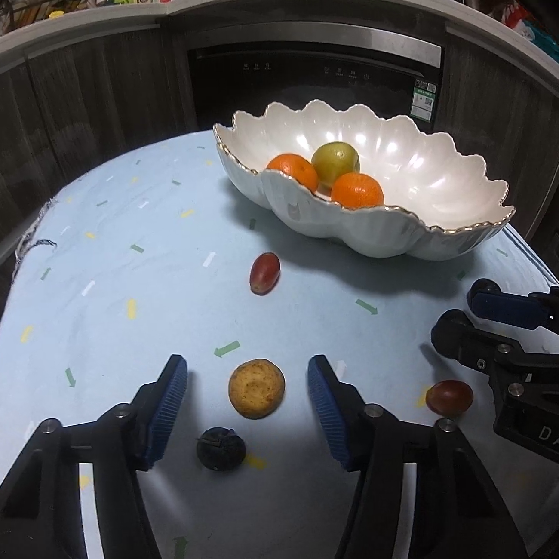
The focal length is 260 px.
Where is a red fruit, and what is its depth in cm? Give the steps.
Location: (265, 268)
Edges: (251, 270), (278, 277)
Span in the image = √((278 - 251)² + (277 - 270)²) = 28 px
Physical span ≈ 1.8 cm
Distance from the camera = focal length × physical span / span in the image = 260 × 1.8 / 28 = 16.7 cm
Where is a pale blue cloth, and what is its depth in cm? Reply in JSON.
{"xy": [170, 201], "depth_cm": 24.4}
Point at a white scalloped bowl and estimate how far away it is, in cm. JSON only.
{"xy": [442, 202], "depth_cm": 20.5}
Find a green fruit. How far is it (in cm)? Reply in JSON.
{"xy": [335, 160], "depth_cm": 19.5}
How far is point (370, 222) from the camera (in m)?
0.117
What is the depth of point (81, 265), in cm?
19.2
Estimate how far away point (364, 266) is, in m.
0.174
